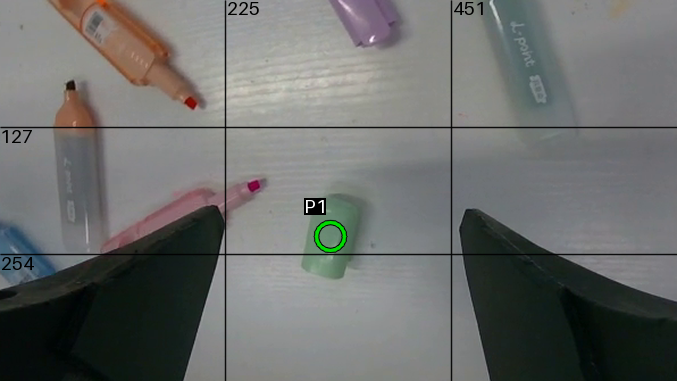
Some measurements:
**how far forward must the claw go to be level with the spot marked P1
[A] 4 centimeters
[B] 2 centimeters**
A

